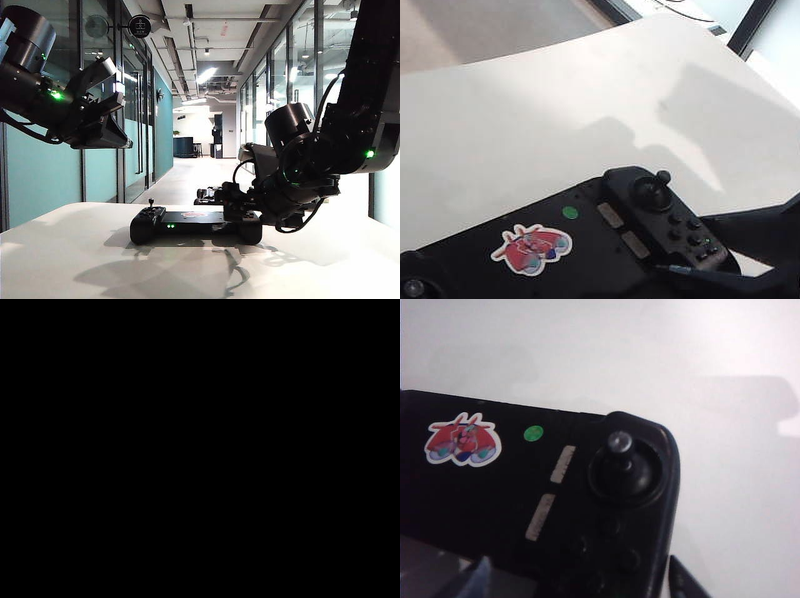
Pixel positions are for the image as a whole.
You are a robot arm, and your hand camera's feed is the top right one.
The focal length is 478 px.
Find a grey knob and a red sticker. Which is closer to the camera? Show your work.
Grey knob: at (413, 291), depth ~ 24.3 cm
Red sticker: at (532, 247), depth ~ 29.3 cm
Depths: 24.3 < 29.3
Closer: grey knob
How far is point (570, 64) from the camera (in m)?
0.478
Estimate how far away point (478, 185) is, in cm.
35.1
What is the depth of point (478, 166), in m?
0.362
